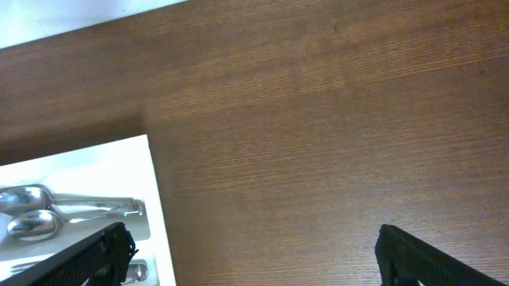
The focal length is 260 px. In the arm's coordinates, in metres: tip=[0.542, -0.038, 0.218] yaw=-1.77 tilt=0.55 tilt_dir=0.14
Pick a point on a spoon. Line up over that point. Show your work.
Spoon: at (24, 199)
Where the gripper would land: (290, 186)
Error right in the picture ≈ -0.340 m
Error up in the picture ≈ -0.020 m
Picture right, in the arm's axes = (cos(yaw), sin(yaw)) = (cos(-1.77), sin(-1.77)) = (-0.198, -0.980)
Picture up, in the arm's axes = (-sin(yaw), cos(yaw)) = (0.980, -0.198)
Move = error right × picture right + error up × picture up = -0.340 × (-0.198, -0.980) + (-0.020) × (0.980, -0.198) = (0.048, 0.337) m
New position = tip + move = (0.542, -0.038) + (0.048, 0.337) = (0.590, 0.299) m
Distance to move = √(0.048² + 0.337²) = 0.340 m
Lined up before the move (within 0.02 m)? 0.340 ≥ 0.02, so no
